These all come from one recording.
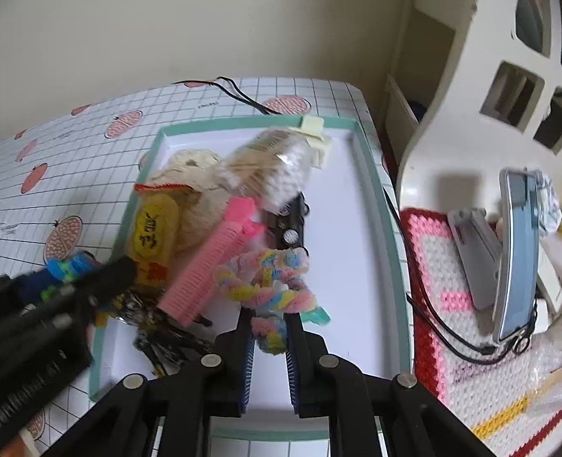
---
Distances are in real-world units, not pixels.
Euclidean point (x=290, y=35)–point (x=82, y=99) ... 20 inches
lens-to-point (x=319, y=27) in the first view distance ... 14 inches
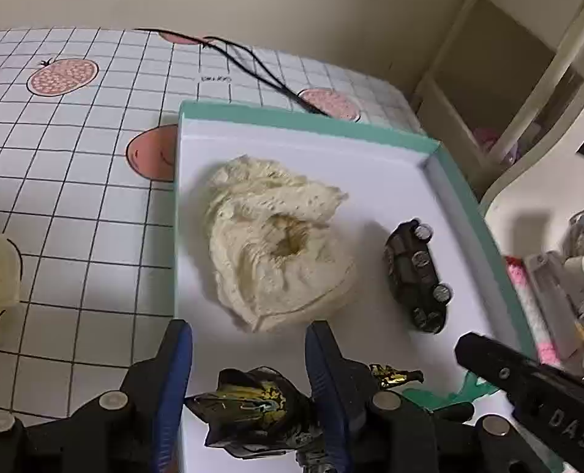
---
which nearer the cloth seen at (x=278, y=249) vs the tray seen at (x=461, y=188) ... the cloth
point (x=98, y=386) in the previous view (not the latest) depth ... 5 inches
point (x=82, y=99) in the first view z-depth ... 17 inches
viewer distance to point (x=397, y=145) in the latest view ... 12 inches
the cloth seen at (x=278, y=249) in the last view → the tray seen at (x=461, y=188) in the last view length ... 7 inches
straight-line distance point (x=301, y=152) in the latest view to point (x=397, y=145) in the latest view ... 4 inches
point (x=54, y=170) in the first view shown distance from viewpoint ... 11 inches
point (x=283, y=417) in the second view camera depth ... 4 inches
